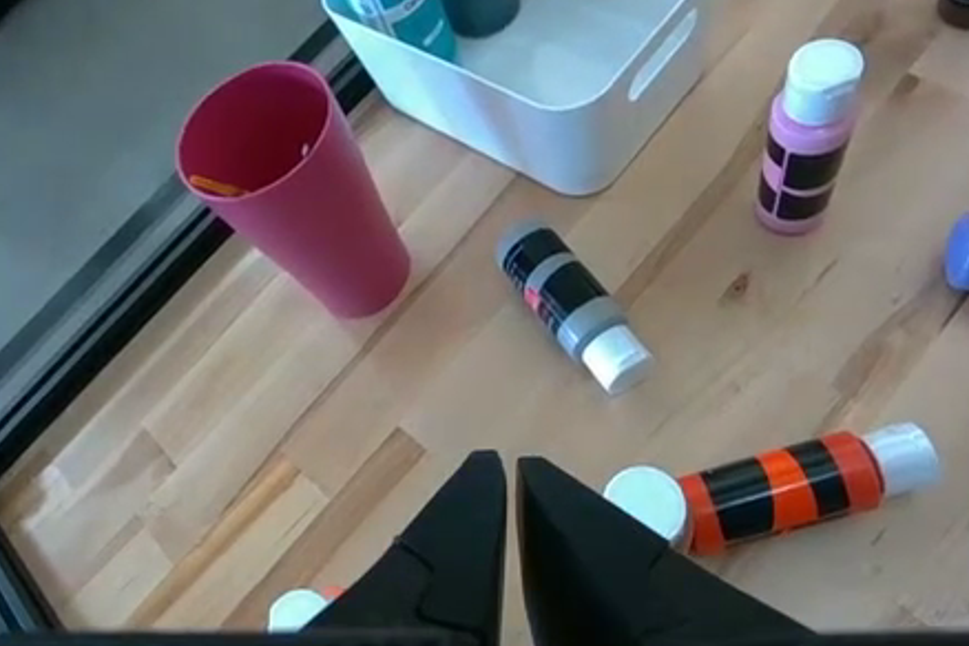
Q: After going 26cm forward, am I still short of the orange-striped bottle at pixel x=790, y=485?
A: nope
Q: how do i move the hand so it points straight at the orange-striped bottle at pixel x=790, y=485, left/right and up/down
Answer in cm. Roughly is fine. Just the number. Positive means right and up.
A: [+13, -9]
